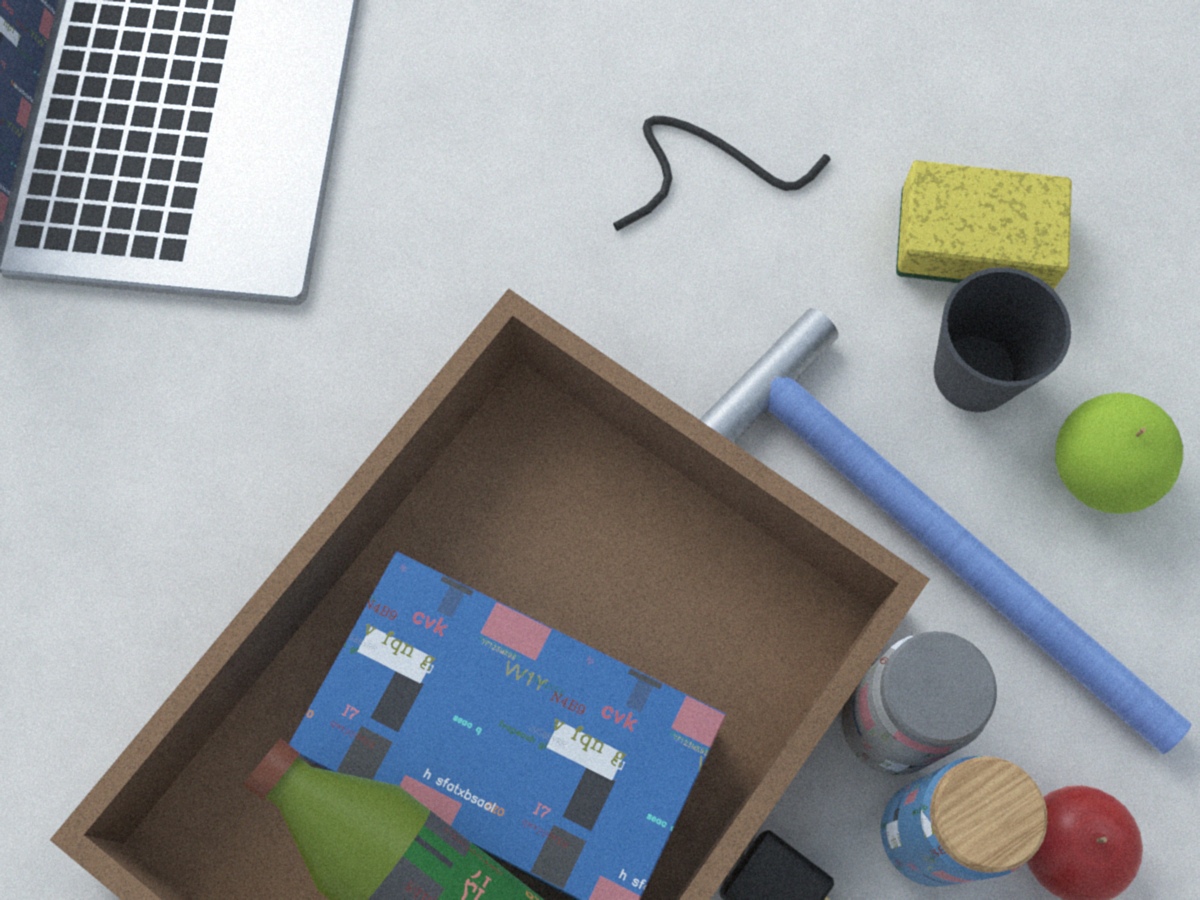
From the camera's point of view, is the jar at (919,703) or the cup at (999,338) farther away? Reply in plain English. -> The cup lies farther out.
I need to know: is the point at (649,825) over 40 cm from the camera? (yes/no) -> Yes.
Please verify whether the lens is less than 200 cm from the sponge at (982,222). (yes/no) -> Yes.
